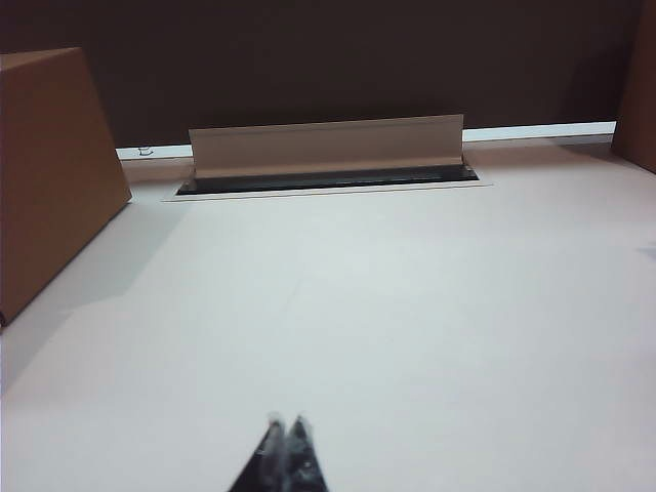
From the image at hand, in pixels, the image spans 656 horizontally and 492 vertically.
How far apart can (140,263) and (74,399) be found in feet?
0.538

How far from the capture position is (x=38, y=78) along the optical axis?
0.415 m

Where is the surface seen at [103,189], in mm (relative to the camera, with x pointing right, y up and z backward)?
(-250, 60, -508)

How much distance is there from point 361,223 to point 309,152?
199 millimetres

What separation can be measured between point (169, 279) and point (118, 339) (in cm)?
7.9

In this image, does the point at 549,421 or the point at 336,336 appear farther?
the point at 336,336

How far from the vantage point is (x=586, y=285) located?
0.374 meters

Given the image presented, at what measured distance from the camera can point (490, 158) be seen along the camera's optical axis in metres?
0.632

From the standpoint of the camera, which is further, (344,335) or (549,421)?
(344,335)

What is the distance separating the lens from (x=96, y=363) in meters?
0.329

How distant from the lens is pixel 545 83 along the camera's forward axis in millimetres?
633

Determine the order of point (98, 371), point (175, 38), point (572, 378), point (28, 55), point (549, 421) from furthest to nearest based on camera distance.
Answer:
1. point (175, 38)
2. point (28, 55)
3. point (98, 371)
4. point (572, 378)
5. point (549, 421)

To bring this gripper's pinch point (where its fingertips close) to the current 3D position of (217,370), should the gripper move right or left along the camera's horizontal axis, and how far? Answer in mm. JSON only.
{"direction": "left", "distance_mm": 70}

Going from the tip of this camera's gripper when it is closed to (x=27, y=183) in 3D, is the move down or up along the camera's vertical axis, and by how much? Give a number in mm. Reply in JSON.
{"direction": "up", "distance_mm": 88}

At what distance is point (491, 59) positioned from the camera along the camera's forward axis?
24.27 inches

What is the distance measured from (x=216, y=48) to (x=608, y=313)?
1.768ft

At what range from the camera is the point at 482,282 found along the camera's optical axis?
38.6 centimetres

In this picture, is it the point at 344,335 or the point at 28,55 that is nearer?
the point at 344,335

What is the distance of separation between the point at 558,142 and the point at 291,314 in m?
0.508

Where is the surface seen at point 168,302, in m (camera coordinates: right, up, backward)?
(-0.136, -0.048, -0.385)

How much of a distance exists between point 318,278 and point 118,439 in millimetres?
193

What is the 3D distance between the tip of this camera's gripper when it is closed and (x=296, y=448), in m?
0.181

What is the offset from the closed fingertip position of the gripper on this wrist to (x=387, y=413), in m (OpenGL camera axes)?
(0.041, -0.063, -0.181)

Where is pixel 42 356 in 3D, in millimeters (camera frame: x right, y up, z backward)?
(-211, -81, -338)

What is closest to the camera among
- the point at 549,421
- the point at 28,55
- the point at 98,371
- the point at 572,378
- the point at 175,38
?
the point at 549,421

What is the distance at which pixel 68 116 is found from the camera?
45.4 centimetres

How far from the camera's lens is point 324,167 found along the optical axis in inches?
25.30
